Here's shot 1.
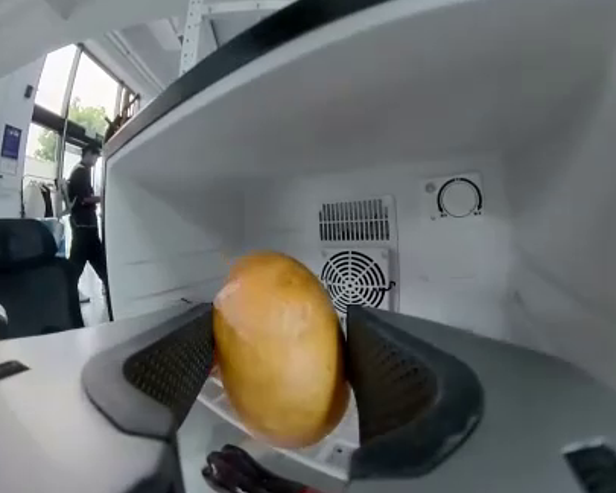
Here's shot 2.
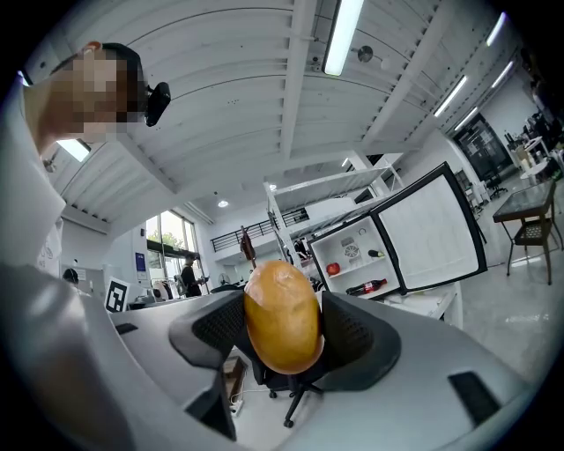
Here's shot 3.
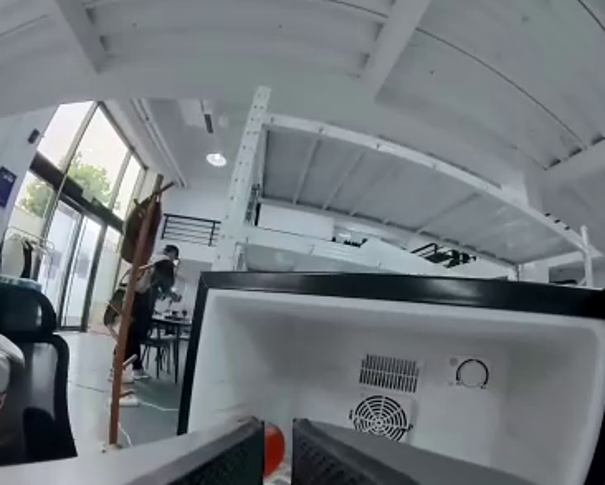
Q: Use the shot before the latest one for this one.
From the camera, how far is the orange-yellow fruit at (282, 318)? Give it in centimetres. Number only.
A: 8.7
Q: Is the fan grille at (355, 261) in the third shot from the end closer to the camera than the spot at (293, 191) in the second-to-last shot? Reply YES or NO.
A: YES
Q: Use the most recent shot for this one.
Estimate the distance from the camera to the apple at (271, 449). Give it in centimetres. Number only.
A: 23.5
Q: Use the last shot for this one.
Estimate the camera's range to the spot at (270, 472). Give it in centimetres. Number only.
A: 22.8
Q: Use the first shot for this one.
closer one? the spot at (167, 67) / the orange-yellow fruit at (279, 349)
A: orange-yellow fruit at (279, 349)
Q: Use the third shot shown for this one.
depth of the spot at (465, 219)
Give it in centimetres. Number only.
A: 120.1
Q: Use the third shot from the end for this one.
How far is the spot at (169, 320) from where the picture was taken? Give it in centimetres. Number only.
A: 7.6
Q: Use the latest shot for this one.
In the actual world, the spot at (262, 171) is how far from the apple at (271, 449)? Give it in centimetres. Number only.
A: 105.1
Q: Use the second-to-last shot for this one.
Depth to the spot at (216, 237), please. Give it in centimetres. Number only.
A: 647.3
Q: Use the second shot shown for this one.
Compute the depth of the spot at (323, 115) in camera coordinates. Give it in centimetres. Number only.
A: 163.8
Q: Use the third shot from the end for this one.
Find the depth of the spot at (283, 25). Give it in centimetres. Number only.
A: 6.3
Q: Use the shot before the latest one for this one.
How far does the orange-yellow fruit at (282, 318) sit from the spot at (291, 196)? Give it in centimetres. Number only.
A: 148.5
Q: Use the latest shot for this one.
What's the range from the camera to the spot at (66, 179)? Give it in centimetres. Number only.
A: 317.8
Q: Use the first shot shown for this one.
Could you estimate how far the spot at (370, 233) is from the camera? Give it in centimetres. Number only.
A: 26.9
